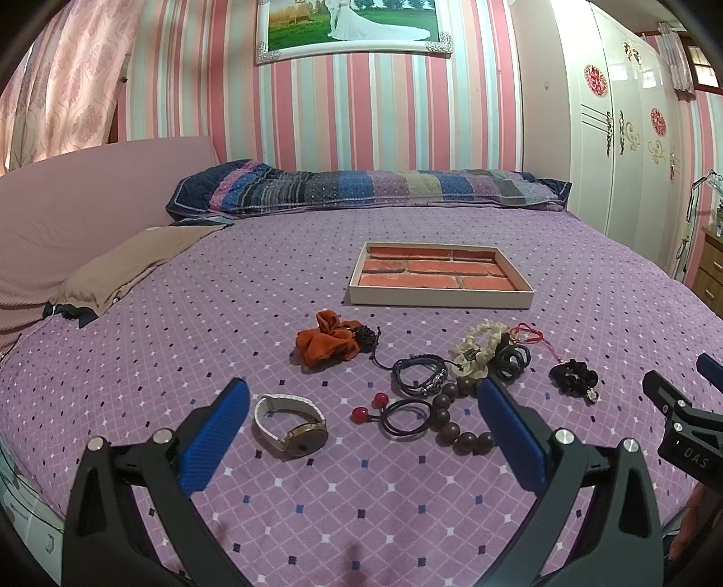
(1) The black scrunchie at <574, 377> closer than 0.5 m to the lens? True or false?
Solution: true
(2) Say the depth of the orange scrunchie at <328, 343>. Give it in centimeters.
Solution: Its depth is about 32.9 cm.
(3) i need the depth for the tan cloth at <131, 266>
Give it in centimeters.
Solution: Estimated at 67.3 cm.
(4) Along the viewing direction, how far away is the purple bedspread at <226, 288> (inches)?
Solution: 22.0 in from the camera.
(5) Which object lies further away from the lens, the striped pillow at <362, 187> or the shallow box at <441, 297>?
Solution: The striped pillow is the more distant one.
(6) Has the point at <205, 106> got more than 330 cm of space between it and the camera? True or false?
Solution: false
